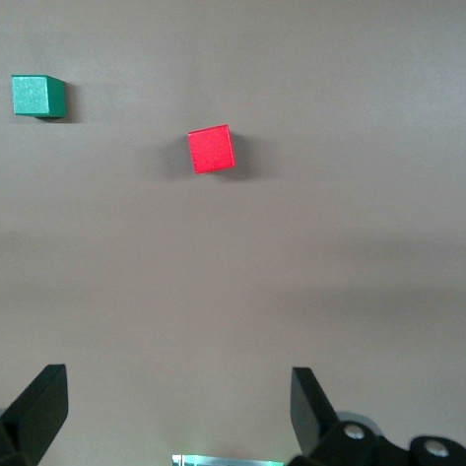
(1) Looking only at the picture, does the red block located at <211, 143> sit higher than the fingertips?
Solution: Yes.
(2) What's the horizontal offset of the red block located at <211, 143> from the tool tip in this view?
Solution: Right 1.7 cm.
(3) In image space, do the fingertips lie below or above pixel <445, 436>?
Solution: Above.
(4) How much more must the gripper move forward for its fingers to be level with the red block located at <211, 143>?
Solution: Around 31.2 cm.
